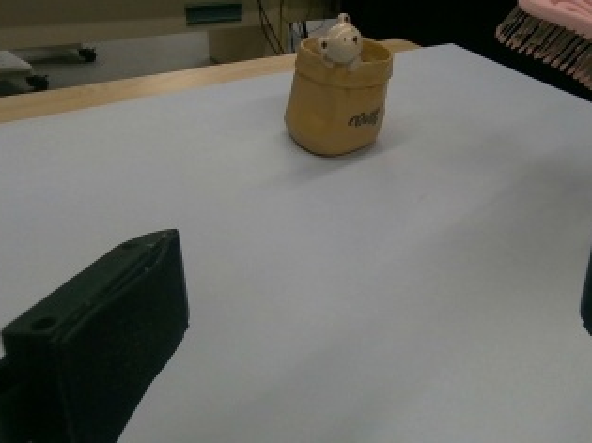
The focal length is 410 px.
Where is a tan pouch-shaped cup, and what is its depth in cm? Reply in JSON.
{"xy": [335, 102], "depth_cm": 30.7}
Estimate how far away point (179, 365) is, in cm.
18.6
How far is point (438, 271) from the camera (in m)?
0.254
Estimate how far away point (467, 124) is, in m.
0.425
